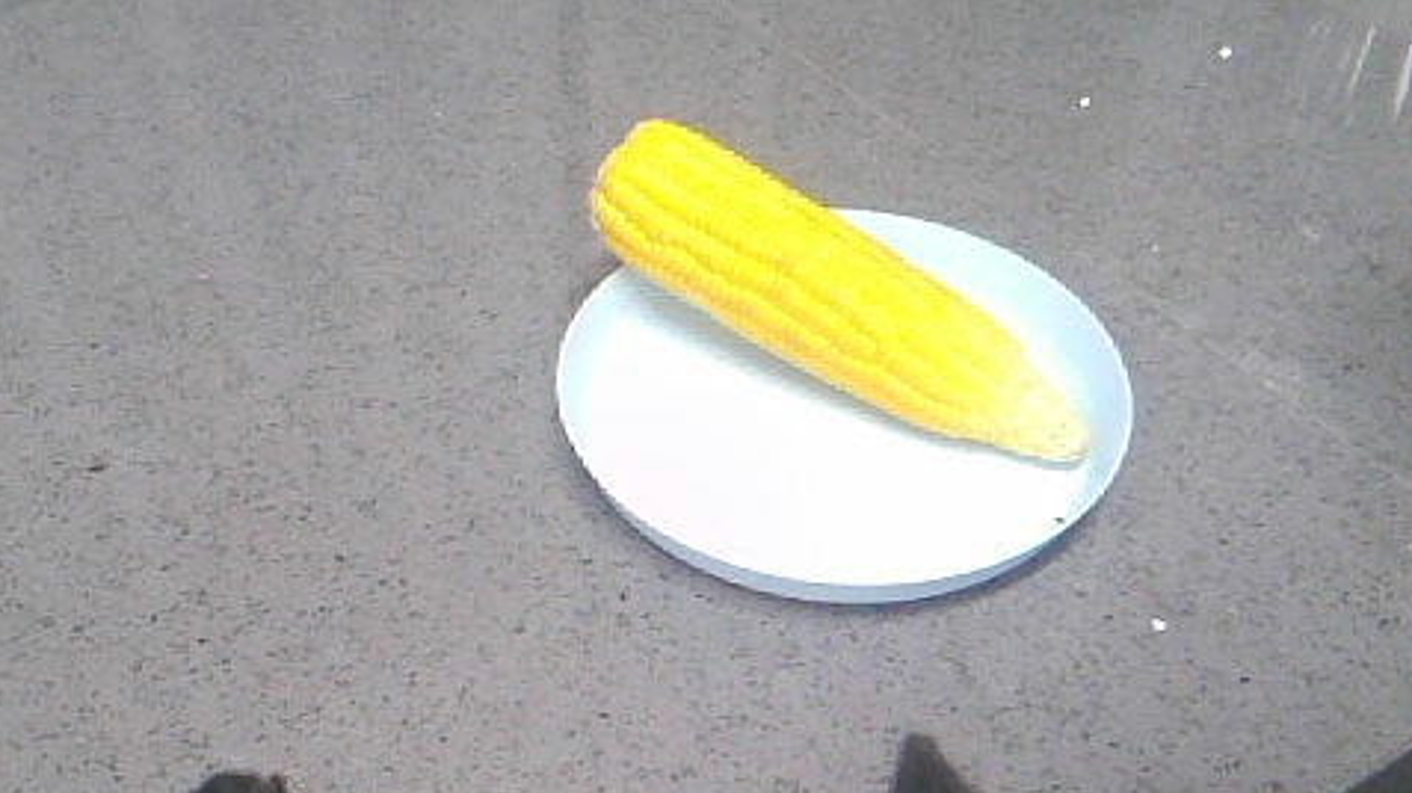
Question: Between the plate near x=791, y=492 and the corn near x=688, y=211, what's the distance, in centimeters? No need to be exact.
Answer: Looks like 10cm.

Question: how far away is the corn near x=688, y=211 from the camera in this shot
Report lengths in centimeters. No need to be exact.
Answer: Close to 47cm.

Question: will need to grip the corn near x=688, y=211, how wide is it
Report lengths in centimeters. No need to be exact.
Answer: 5cm, roughly.

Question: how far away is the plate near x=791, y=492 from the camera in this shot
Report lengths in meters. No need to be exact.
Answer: About 0.45m from the camera.

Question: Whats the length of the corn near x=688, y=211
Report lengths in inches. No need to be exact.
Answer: Estimated 7in.

